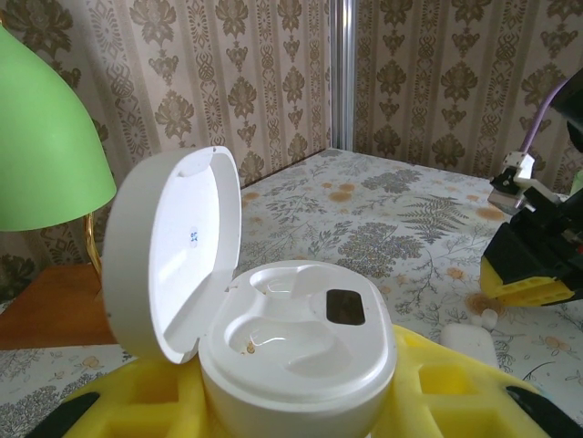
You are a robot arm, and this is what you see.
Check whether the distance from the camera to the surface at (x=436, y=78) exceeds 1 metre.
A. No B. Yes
A.
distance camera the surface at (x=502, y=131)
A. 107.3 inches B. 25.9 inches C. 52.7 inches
B.
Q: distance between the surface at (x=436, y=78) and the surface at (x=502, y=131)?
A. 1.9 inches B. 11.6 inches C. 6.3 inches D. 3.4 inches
C.
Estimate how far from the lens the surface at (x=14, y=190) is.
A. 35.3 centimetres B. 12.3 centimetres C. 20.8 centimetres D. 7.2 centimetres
C.
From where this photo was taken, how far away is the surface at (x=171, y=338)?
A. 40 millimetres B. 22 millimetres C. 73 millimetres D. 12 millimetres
C.
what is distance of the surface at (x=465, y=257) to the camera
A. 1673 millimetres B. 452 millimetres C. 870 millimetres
B.
